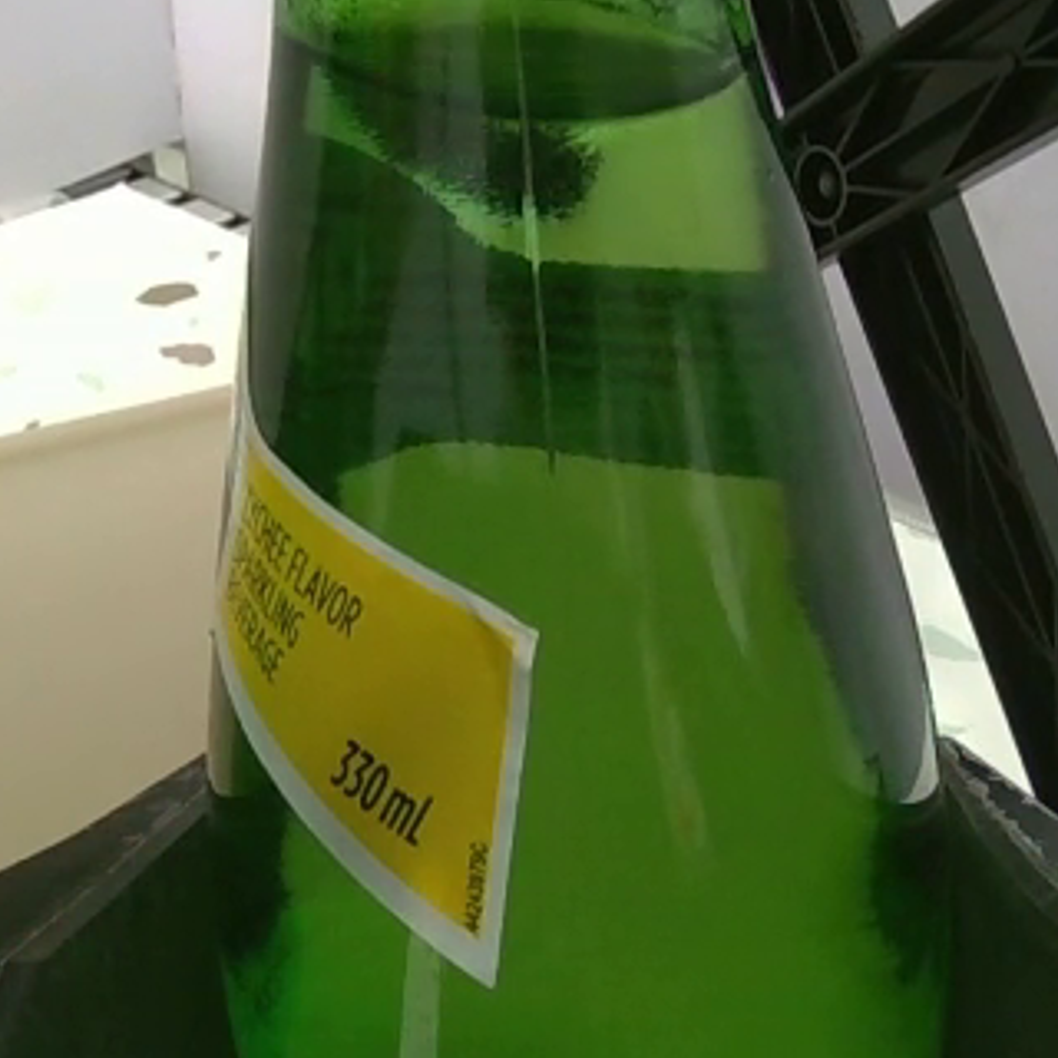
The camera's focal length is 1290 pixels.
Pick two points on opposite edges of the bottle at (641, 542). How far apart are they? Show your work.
Actual size ~ 5.1 cm
Edge pixels: (223, 542), (891, 542)
Size in the image = 891 - 223 = 668 px
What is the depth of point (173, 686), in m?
0.239
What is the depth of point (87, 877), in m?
0.100
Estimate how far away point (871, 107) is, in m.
0.215
